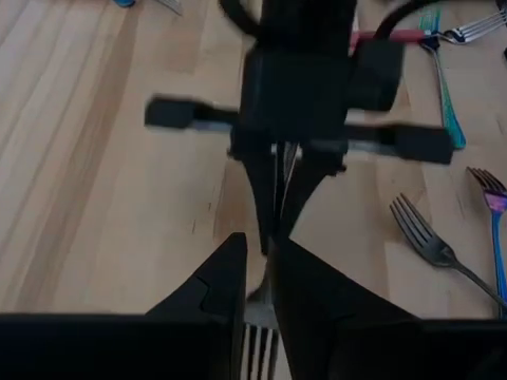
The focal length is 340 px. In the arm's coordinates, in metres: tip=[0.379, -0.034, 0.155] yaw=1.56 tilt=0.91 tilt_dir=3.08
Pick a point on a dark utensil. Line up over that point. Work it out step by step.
Dark utensil: at (495, 193)
Spot straight below the gripper: (231, 338)
Gap right in the image: about 0.233 m
Gap up in the image: about 0.119 m
Image right, in the arm's axes = (cos(yaw), sin(yaw)) = (cos(1.56), sin(1.56)) = (0.011, 1.000)
Image up, in the arm's axes = (-sin(yaw), cos(yaw)) = (-1.000, 0.011)
Move = gap right * image right + gap up * image up = 0.233 * (0.011, 1.000) + 0.119 * (-1.000, 0.011) = (-0.116, 0.234) m
Goal = tip + move = (0.379, -0.034) + (-0.116, 0.234) = (0.263, 0.200) m
Distance to move = sqrt((-0.116)^2 + 0.234^2) = 0.261 m
Lined up before moving (within 0.02 m)? 0.261 >= 0.02, so no
